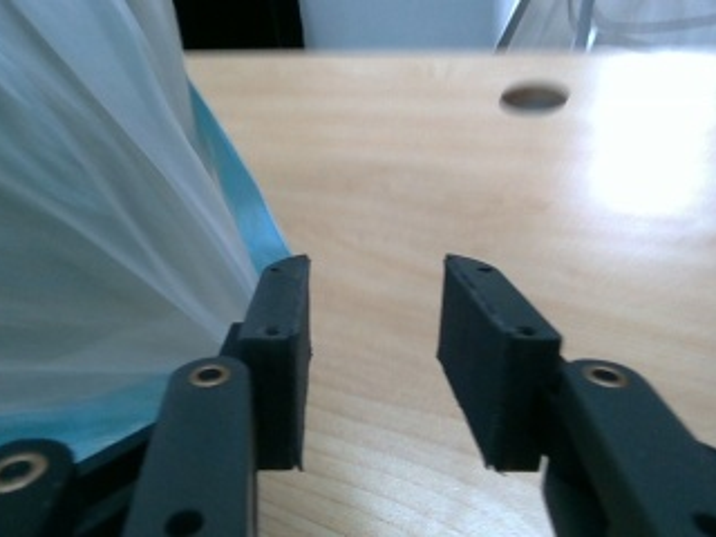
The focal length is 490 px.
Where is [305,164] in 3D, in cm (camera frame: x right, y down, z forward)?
(-4.0, -7.8, 36.3)

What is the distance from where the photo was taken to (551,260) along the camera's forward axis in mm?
260

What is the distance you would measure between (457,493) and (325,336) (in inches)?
3.78

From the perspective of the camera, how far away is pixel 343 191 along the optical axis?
0.33 meters

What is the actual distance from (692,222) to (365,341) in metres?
0.18

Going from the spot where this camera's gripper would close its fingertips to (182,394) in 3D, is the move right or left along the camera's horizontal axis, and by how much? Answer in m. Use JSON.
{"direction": "left", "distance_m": 0.028}

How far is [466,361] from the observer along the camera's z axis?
92 mm

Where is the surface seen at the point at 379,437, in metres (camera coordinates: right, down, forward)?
(0.009, 0.071, 0.205)

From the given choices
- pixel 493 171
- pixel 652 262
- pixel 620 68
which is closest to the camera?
pixel 652 262

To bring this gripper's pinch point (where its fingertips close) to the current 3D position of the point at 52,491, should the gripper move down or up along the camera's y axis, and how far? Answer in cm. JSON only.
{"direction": "down", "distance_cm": 2.0}

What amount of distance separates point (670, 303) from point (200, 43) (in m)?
1.60

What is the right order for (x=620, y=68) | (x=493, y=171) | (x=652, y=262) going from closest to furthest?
1. (x=652, y=262)
2. (x=493, y=171)
3. (x=620, y=68)

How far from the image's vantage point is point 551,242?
0.27 metres

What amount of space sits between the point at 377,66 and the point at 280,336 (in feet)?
1.45

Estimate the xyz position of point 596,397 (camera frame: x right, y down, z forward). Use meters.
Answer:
(0.033, 0.018, 0.069)

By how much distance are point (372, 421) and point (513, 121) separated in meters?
0.25

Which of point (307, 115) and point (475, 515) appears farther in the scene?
point (307, 115)

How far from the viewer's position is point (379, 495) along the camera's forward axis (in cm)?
18.8

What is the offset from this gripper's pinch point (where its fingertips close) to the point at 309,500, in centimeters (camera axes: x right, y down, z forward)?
(-2.2, 8.5, 7.7)

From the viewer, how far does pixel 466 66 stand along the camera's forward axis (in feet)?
1.44

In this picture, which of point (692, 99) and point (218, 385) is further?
point (692, 99)

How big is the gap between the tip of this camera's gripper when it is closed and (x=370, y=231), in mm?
188

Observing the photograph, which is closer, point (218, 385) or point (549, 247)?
point (218, 385)

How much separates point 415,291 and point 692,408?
126mm

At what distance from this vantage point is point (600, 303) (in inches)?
9.29

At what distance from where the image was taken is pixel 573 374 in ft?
0.24

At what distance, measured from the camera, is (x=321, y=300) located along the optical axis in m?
0.26
